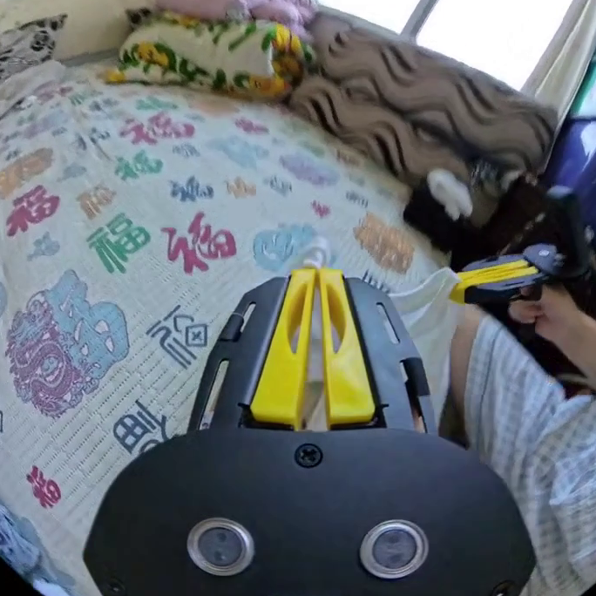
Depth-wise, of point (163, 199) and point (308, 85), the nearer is point (163, 199).
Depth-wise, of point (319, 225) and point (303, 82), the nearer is point (319, 225).
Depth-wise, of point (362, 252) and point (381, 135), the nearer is point (362, 252).
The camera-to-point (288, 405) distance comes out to 7 cm.
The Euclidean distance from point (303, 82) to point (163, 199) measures 93 cm.
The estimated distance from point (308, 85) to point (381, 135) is 40 cm.
